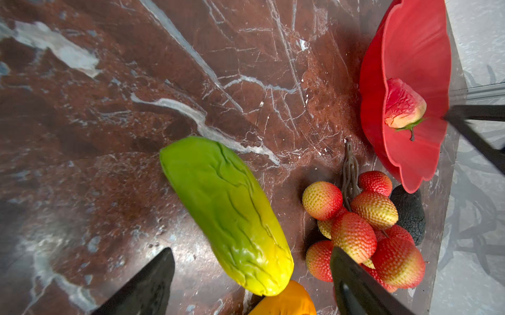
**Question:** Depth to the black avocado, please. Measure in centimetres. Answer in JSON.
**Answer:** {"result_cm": 27.8}

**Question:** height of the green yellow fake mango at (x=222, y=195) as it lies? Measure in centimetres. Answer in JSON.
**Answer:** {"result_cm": 4.6}

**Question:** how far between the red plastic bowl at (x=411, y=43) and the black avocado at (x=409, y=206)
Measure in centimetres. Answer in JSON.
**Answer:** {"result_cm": 23.9}

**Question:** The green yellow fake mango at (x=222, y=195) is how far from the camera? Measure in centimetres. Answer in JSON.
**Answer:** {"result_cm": 10.2}

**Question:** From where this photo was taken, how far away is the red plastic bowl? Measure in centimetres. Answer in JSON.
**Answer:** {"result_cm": 27.6}

